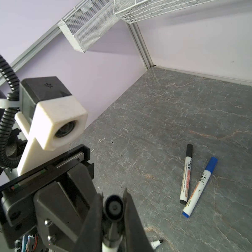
**Question:** Compute the depth of the black cap at (113,207) in camera coordinates. Tell me briefly.
**Answer:** Depth: 7.8 cm.

**Question:** how far r the fingers from the black-capped pen at (185,174)
Tell me briefly.
**Answer:** Estimated at 30.2 cm.

**Question:** How much left-right adjustment before the fingers are lined up with the blue-capped pen at (200,187)? Tell me briefly.
**Answer:** Best guess: 19.0 cm right.

**Question:** The black cap at (113,207), left or right of the fingertips, and how much? Tell me briefly.
**Answer:** 0.2 cm right or so.

**Question:** Say the depth of the blue-capped pen at (200,187). Tell me briefly.
**Answer:** Roughly 30.0 cm from the viewpoint.

